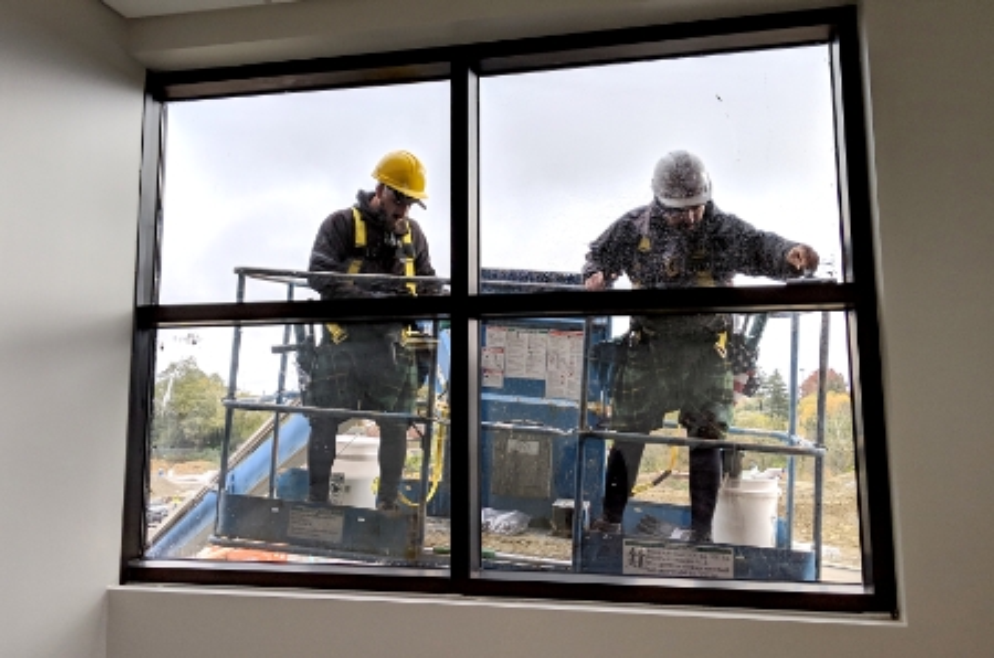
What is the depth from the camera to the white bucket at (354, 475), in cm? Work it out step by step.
Opposite edges: (359, 433), (352, 506)
Real size across the view ≈ 25.2 cm
Size in pixels = √((359 - 352)² + (506 - 433)²) = 73 px
Focal length ≈ 690 px
Distance from the camera = focal length · real size / size in pixels = 690 · 25.2 / 73 = 238.2 cm
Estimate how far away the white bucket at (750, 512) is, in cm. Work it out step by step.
Opposite edges: (745, 478), (745, 545)
Real size across the view ≈ 21.0 cm
Size in pixels = 545 - 478 = 67 px
Distance from the camera = focal length · real size / size in pixels = 690 · 21.0 / 67 = 216.3 cm
